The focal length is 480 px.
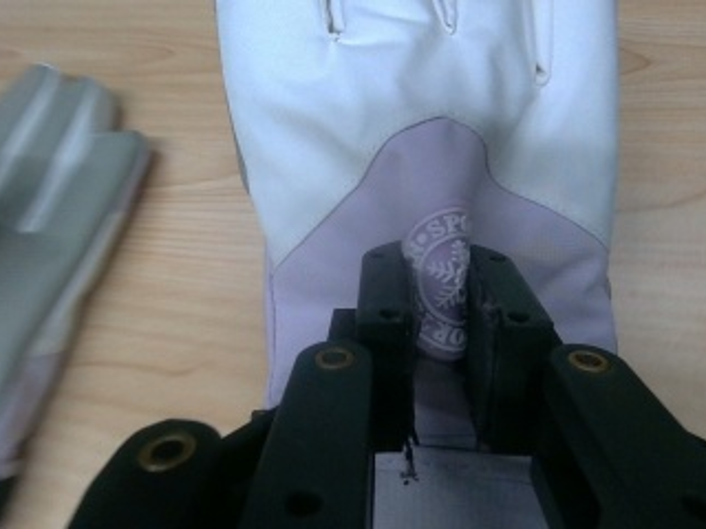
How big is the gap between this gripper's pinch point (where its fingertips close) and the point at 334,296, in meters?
0.023

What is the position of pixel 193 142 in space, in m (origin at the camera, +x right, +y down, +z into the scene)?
(-0.075, -0.058, 0.231)

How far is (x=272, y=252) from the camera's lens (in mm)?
132

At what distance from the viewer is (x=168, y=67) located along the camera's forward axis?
0.254 metres

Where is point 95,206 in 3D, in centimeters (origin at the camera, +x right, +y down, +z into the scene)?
(-10.5, -2.4, 20.3)

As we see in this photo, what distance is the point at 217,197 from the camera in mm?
216

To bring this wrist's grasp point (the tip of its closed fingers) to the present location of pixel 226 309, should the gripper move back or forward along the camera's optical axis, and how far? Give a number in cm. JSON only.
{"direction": "forward", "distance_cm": 8.3}

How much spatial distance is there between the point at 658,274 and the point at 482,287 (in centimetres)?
11.5

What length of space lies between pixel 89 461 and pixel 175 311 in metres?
0.062

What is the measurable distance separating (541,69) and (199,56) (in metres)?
0.191

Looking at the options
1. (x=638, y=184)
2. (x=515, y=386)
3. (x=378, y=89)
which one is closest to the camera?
(x=515, y=386)

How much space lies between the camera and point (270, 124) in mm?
112

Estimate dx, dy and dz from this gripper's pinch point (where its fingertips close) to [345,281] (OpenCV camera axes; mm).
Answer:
(-18, -2, 7)

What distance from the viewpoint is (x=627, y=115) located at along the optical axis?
0.187 m

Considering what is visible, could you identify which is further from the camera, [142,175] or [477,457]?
[142,175]

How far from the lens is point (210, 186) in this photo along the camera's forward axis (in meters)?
0.219

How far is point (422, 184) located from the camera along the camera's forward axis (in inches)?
3.87

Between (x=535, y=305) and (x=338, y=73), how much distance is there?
64 millimetres

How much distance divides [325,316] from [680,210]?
0.463ft

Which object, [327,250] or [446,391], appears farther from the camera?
[327,250]

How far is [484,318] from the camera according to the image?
0.262ft

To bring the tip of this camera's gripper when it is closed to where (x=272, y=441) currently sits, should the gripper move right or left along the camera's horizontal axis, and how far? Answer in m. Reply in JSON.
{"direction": "left", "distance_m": 0.026}

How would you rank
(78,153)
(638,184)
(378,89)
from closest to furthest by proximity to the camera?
1. (378,89)
2. (638,184)
3. (78,153)

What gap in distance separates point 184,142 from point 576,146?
17.9 centimetres

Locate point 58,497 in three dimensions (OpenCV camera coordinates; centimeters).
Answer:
(-10.8, 8.5, 18.3)

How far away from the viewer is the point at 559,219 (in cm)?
12.0

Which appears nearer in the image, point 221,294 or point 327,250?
point 327,250
